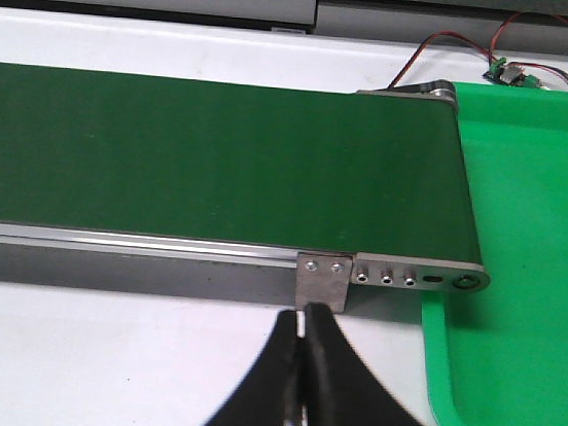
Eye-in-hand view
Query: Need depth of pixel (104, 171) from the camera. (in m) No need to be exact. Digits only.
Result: 0.33
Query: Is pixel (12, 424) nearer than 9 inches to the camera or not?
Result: No.
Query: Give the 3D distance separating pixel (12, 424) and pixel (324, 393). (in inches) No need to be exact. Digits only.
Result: 11
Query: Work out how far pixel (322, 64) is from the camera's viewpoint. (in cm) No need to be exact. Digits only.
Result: 52
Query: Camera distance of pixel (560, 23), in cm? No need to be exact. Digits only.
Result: 51
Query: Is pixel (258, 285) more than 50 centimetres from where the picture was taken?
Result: No.
